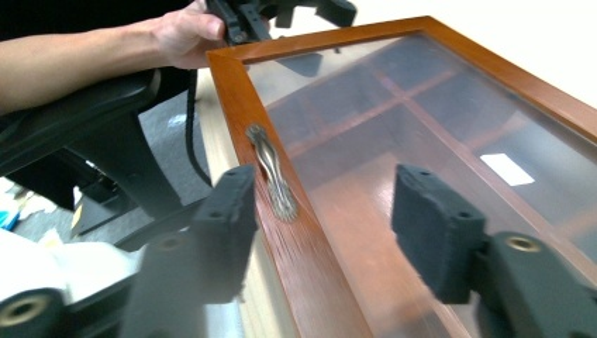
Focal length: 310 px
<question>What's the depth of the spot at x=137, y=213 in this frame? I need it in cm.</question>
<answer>133.2 cm</answer>
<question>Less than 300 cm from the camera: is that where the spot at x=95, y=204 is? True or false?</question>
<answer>True</answer>
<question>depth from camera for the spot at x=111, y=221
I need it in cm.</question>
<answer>134.7 cm</answer>
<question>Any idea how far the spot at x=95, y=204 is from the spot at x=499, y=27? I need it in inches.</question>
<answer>63.3 in</answer>
